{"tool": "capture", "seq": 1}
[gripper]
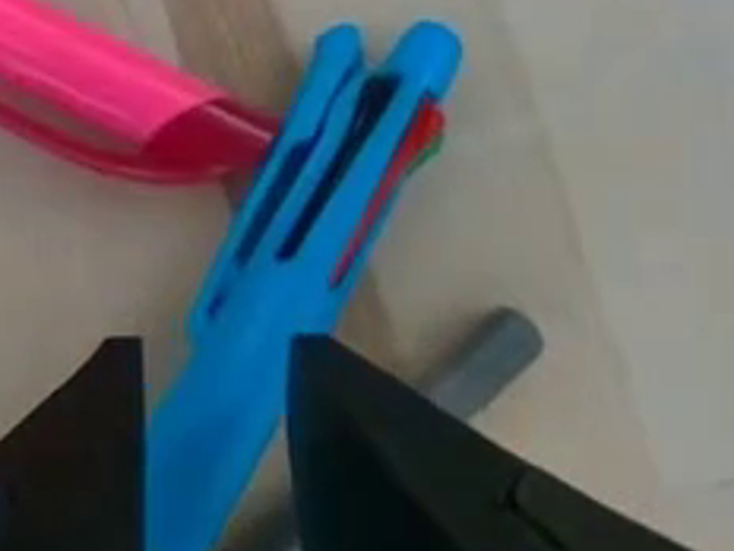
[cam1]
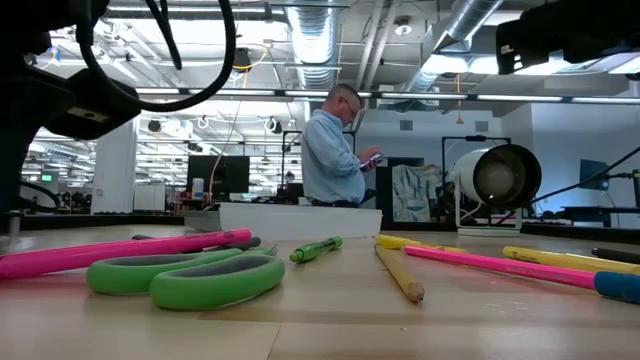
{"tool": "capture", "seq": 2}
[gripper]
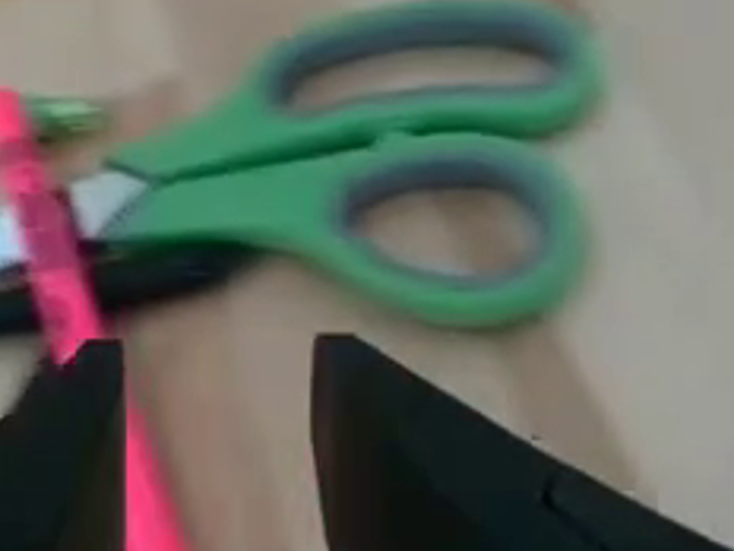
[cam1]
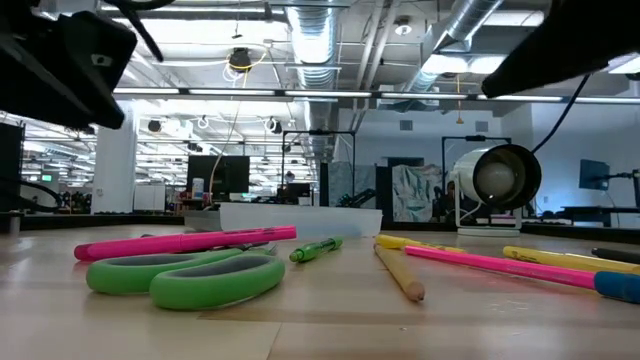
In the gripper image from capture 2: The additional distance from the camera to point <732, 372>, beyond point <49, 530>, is 13 cm.
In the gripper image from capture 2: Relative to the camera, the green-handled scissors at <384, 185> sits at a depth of 21 cm.
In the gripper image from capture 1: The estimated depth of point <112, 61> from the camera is 12 cm.
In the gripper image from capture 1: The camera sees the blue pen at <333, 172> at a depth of 13 cm.
